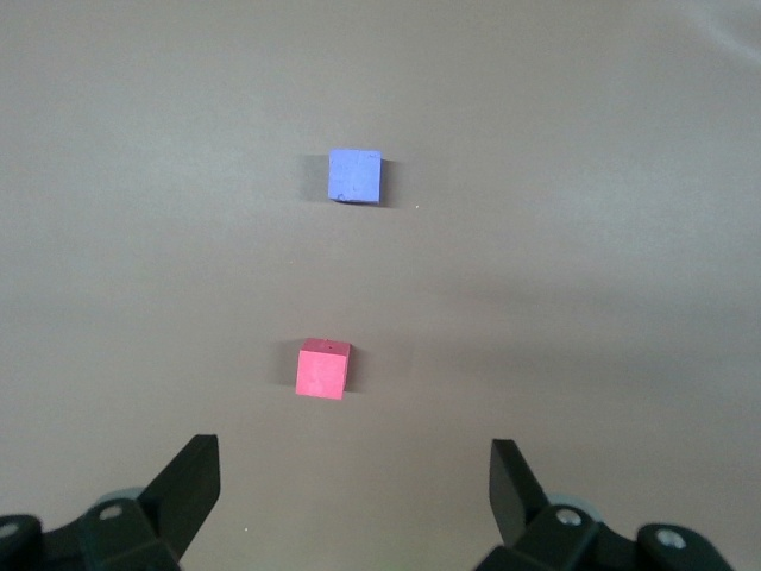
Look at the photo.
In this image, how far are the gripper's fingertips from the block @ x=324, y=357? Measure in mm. 424mm.
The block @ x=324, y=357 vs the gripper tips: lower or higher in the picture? Higher.
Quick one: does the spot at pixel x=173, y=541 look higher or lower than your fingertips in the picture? Lower.
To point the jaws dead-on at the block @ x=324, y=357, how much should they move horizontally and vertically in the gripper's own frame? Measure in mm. Left by 67mm, down by 59mm.
